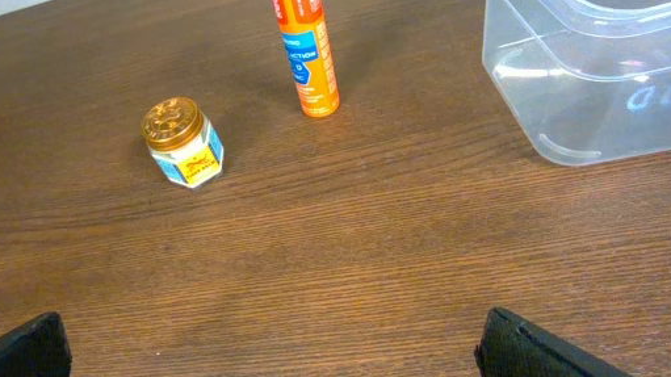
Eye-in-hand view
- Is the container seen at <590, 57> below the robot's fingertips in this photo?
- Nope.
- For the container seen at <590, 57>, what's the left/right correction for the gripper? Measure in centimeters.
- Right: 13.1 centimeters.
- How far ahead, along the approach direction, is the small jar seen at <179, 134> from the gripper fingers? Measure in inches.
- 7.0 inches.
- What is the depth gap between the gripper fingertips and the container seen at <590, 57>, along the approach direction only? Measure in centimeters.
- 11.2 centimeters.
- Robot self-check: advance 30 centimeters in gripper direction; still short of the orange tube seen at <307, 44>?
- Nope.
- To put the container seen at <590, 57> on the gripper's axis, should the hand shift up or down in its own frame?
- Up.
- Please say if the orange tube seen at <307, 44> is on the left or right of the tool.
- Right.
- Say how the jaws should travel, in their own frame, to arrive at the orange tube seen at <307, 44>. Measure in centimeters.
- Right: 1.8 centimeters, up: 3.4 centimeters, forward: 20.1 centimeters.
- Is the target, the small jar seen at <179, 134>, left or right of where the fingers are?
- Left.
